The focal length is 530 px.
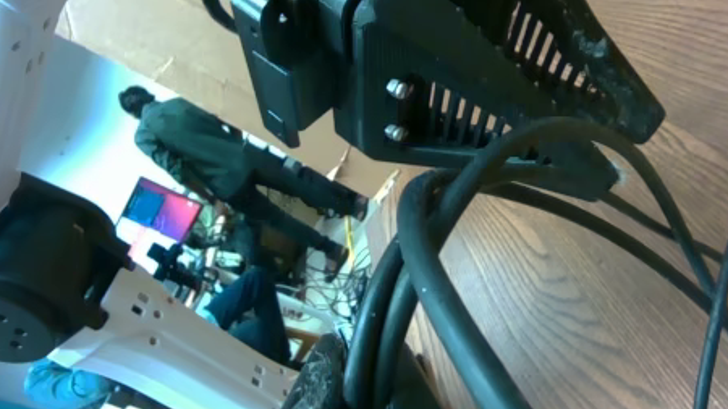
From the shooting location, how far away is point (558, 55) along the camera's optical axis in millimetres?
167

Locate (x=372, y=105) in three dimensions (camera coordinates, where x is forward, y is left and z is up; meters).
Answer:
(0.152, -0.003, 0.029)

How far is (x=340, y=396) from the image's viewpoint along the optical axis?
73 mm

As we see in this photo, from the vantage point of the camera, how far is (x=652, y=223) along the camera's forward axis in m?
0.410

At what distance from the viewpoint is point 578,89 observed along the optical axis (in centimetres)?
16.0

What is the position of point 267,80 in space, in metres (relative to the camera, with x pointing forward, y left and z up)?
(0.150, 0.028, 0.036)

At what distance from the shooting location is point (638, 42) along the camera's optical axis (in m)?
0.532

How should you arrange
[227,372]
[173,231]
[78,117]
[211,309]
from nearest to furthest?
1. [227,372]
2. [211,309]
3. [173,231]
4. [78,117]

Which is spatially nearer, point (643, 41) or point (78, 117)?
point (643, 41)

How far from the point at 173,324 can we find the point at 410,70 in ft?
0.971

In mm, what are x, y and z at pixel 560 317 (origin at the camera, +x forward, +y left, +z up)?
(465, -174, -100)

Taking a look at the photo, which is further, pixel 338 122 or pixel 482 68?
pixel 338 122

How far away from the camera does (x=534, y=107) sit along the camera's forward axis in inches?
5.33

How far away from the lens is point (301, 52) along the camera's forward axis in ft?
0.473

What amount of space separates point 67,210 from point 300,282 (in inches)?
129.45

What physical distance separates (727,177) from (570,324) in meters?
0.170

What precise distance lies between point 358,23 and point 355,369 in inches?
3.33

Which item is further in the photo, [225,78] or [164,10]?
[225,78]

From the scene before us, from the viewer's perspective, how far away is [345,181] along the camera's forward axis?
0.977 m

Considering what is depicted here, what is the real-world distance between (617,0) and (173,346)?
593mm

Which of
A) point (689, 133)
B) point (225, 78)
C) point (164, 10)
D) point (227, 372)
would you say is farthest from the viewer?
point (225, 78)

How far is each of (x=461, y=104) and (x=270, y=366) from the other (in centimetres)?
32.3

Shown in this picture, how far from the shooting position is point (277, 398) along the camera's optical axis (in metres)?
0.405
